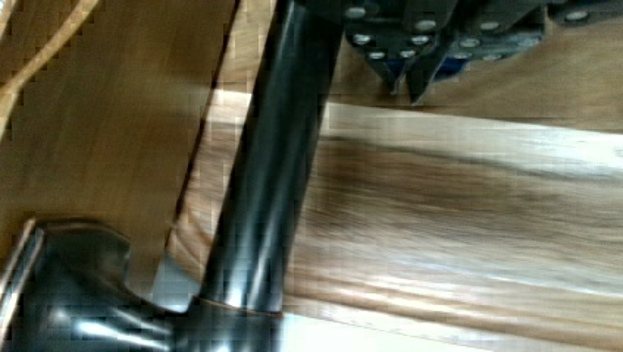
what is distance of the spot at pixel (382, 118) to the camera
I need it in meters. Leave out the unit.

0.194

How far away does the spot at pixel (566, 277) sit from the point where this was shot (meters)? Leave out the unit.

0.172

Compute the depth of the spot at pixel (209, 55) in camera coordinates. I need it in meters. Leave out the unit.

0.190

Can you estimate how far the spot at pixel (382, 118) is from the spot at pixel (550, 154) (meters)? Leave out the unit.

0.069

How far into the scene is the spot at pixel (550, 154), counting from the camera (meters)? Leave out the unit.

0.183

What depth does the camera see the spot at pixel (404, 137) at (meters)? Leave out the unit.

0.192

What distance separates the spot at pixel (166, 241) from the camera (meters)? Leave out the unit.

0.188

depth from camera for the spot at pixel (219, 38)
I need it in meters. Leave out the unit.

0.197

